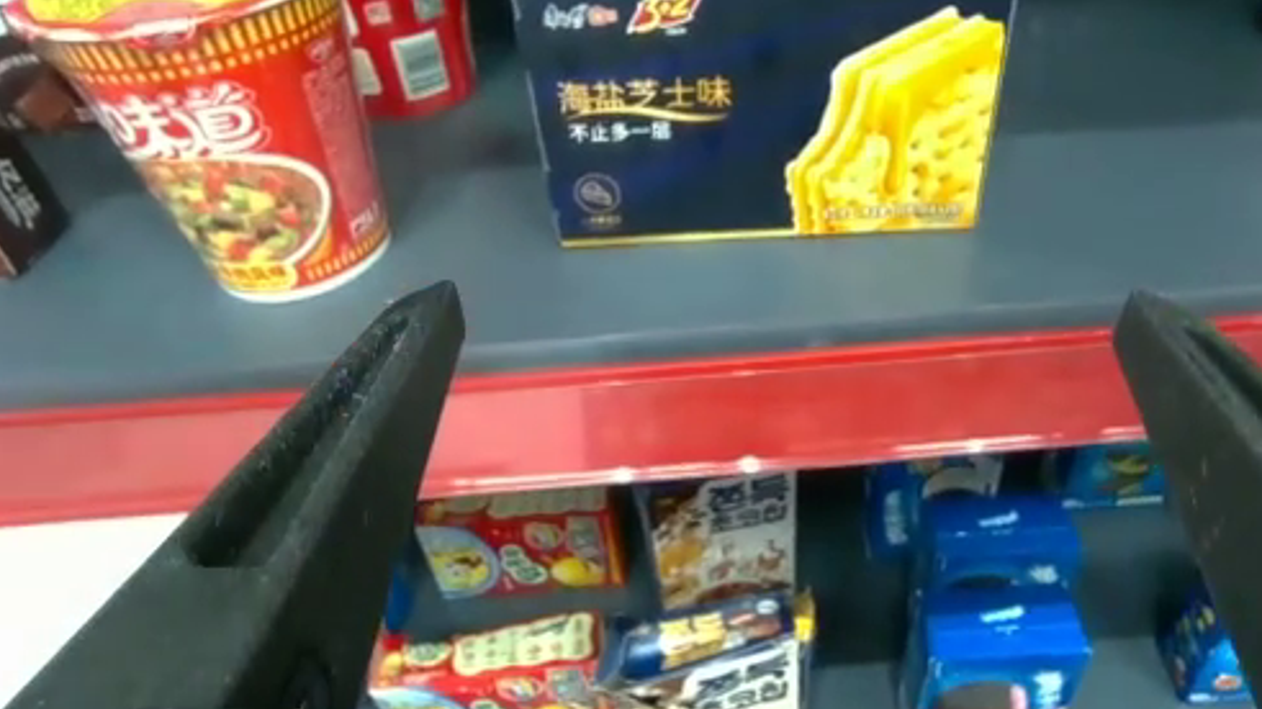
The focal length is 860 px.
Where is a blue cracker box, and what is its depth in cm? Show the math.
Pixel: (759, 80)
Edge pixels: (527, 89), (1004, 68)
Apparent size = sqrt((1004 - 527)^2 + (89 - 68)^2) = 477 px
Physical size ≈ 15.9 cm
Distance = focal length * physical size / apparent size = 860 * 15.9 / 477 = 28.7 cm
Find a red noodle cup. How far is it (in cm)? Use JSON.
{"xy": [209, 109], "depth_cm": 25.5}
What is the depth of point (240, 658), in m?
0.070
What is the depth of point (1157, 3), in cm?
49.9
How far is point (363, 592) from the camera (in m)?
0.093
